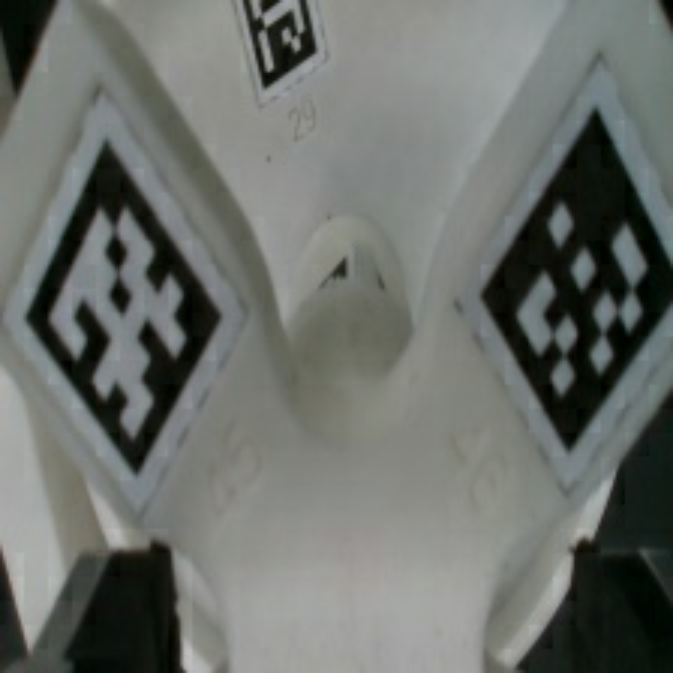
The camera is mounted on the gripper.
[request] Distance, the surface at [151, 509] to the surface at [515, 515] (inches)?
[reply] 2.1 in
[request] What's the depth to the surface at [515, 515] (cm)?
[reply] 7.1 cm
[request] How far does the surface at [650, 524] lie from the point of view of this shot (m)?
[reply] 0.195 m
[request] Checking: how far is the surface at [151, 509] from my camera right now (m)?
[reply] 0.071 m
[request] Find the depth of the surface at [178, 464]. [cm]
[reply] 7.0 cm
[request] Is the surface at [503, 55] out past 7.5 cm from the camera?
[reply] yep
